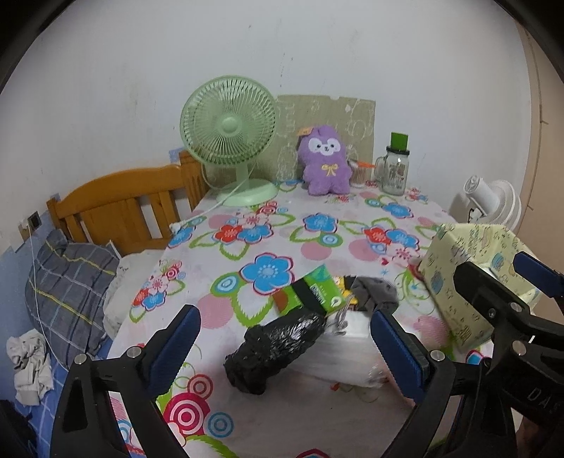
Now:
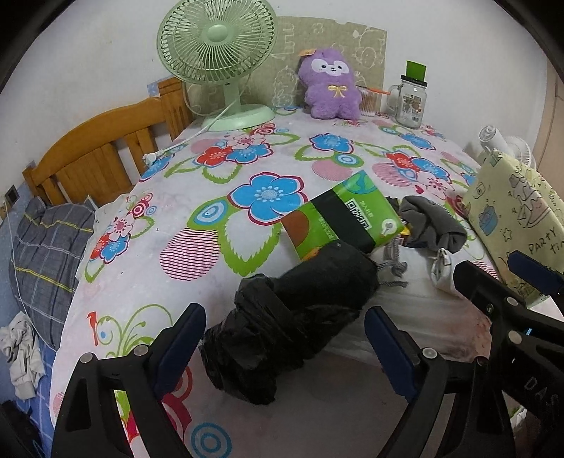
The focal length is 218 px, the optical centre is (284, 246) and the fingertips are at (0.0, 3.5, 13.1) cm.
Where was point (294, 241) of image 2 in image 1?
[279, 309]
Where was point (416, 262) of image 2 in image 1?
[358, 321]
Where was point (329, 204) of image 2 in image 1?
[300, 287]
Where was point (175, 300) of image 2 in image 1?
[203, 340]
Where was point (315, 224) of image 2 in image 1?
[291, 299]
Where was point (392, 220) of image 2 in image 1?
[338, 297]
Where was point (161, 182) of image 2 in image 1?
[187, 252]
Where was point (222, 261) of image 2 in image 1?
[234, 318]
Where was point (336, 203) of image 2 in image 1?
[305, 286]
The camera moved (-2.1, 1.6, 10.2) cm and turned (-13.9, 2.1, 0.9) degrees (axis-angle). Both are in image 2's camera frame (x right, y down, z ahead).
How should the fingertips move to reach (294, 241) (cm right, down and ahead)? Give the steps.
Same point in image 1: (279, 309)
Lens distortion: small
Without the rotation = (279, 309) rotated by (13.9, -2.1, -0.9) degrees = (272, 255)
Disparity in x = 272 - 294 = -22 px
Pixels from centre = 272 - 284 = -12 px
Depth = (focal length · move right - pixels from centre · move ahead) / disparity = (218 · (-2.1) - (-12) · 10.2) / (-22) = (-457.8 - (-122.4)) / (-22) = -335.4 / (-22) = 15.2 cm
Right of the camera = (x - centre x) · depth / focal length = (294 - 284) · 15.2 / 218 = 0.7 cm
Down from the camera = (y - centre y) · depth / focal length = (241 - 246) · 15.2 / 218 = -0.3 cm
Offset = (right, down, depth) - fingertips = (0.7, -0.3, 15.2) - (0.0, 3.5, 13.1) = (0.7, -3.8, 2.1) cm
Between the fingers? no
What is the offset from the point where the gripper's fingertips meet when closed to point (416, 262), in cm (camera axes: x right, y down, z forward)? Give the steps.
Same point in image 1: (358, 321)
Lens distortion: too large to triangulate
Estimated depth ≈ 13.8 cm
Right of the camera ≈ 9.7 cm
Down from the camera ≈ 1.2 cm
Offset = (right, down, depth) - fingertips = (9.7, 1.2, 13.8) - (0.0, 3.5, 13.1) = (9.7, -2.3, 0.7) cm
Between the fingers? no
